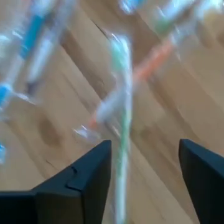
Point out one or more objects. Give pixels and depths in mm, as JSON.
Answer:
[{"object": "green-handled toothbrush", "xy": [126, 103], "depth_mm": 200}]

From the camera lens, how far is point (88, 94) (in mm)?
214

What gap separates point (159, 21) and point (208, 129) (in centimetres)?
12.3

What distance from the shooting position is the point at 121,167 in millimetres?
192

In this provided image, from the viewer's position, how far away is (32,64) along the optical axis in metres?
0.228

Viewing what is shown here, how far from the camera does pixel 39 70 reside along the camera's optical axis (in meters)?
0.226

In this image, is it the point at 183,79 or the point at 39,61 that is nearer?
the point at 183,79

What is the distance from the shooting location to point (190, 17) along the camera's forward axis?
0.648 ft

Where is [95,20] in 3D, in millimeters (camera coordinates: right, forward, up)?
(-18, 225, 101)

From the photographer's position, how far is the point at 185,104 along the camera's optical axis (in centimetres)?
19.3

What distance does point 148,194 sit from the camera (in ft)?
0.616

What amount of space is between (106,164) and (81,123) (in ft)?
0.415

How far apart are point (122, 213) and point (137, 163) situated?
0.046 metres

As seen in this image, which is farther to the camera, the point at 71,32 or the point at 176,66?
the point at 71,32

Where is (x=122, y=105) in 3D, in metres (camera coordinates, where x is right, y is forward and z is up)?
(0.011, 0.201, 0.007)

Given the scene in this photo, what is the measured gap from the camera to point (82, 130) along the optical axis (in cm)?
20.9

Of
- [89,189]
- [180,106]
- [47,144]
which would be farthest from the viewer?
[47,144]

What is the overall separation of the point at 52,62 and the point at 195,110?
0.522ft
